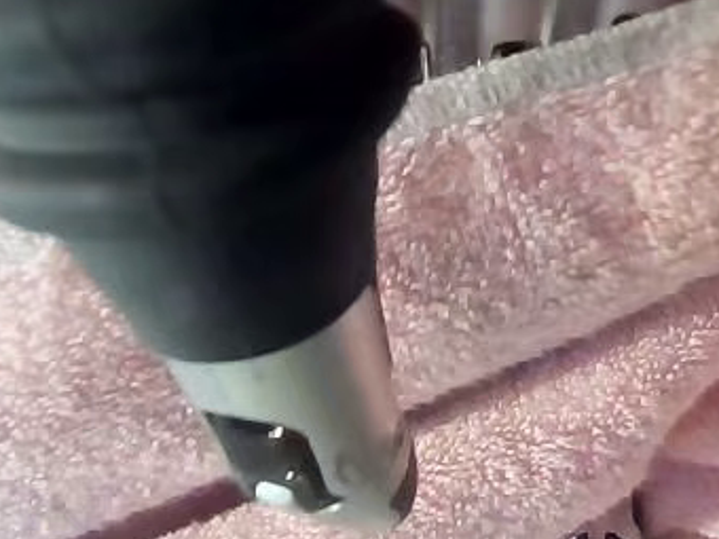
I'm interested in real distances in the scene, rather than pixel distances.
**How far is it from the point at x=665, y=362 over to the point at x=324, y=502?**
About 7.6 centimeters.

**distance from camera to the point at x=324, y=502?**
About 8.5 centimeters.

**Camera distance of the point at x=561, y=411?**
About 12.5 centimeters.

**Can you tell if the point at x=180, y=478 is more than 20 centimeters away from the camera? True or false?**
False.

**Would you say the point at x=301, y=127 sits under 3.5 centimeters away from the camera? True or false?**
False.

